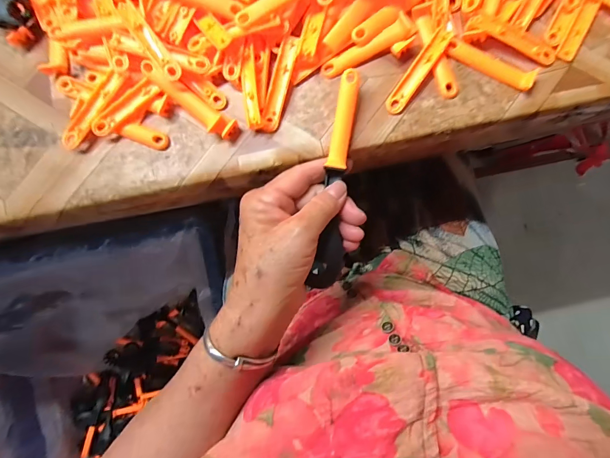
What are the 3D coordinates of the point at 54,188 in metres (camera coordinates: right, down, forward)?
(-0.201, -0.034, 0.288)

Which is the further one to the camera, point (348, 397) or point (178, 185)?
point (178, 185)

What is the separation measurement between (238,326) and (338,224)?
10.4cm

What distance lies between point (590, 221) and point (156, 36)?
117.9 cm

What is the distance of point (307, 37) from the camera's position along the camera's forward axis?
0.26 m

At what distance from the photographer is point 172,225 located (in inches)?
22.53

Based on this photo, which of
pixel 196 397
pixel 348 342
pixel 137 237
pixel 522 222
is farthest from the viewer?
pixel 522 222

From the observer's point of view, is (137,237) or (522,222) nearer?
(137,237)

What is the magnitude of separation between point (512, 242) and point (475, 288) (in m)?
0.77

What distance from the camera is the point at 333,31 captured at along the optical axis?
26.0cm

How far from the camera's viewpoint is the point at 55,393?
89.6 centimetres

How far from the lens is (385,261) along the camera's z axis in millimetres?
425

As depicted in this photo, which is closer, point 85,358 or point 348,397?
point 348,397

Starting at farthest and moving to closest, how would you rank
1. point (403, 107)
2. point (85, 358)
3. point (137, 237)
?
point (85, 358)
point (137, 237)
point (403, 107)

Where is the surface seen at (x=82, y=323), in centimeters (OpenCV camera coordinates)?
(-49.2, 20.8, 80.4)

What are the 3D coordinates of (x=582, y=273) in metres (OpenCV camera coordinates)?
(0.833, 0.132, 0.939)

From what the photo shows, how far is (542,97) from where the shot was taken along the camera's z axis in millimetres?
251

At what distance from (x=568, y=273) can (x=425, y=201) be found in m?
0.85

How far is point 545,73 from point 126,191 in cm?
35.5

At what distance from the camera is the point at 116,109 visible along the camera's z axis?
0.918 ft

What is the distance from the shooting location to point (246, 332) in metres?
0.23

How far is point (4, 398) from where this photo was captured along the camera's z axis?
0.77 metres

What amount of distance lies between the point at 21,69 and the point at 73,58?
48 millimetres
